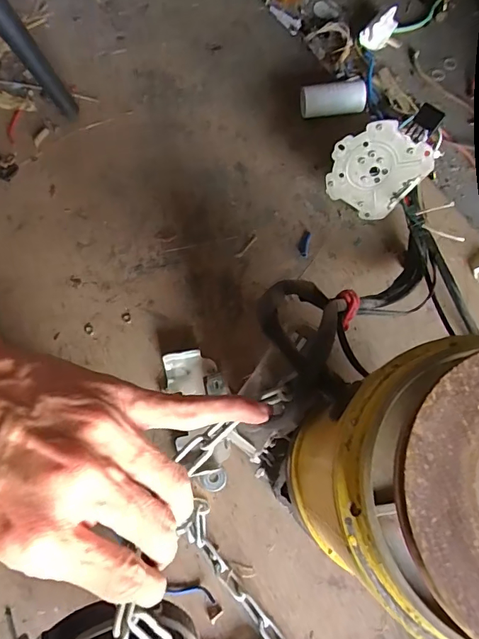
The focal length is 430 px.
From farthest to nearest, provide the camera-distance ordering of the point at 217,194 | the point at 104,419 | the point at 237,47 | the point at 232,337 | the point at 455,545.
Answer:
1. the point at 237,47
2. the point at 217,194
3. the point at 232,337
4. the point at 104,419
5. the point at 455,545

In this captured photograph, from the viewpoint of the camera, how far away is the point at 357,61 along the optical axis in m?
0.557

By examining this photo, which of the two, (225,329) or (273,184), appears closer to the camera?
(225,329)

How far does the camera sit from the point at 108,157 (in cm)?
48.8

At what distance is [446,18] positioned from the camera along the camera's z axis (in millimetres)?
570

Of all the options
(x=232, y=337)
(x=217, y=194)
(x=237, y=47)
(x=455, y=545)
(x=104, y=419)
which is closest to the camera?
(x=455, y=545)

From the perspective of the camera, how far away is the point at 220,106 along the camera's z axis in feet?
1.662

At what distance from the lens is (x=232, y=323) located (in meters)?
0.423

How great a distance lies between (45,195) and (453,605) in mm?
493

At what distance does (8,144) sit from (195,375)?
34.2 centimetres

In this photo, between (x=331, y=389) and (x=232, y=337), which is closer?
(x=331, y=389)

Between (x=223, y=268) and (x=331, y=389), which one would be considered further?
(x=223, y=268)

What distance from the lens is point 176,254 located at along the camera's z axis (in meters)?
0.448

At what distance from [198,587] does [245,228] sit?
0.333 meters

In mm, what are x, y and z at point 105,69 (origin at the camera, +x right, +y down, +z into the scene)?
(-162, -302, 525)

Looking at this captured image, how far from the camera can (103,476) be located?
0.554ft

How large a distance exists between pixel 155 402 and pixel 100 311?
25.5cm

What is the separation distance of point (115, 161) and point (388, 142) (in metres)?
0.291

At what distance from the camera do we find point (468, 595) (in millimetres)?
112

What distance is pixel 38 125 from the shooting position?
0.496 m

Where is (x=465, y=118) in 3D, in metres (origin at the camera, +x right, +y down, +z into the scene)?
(0.270, -0.240, 0.518)

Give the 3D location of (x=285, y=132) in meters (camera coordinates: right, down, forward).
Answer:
(0.053, -0.213, 0.492)

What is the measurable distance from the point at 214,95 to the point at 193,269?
226 millimetres
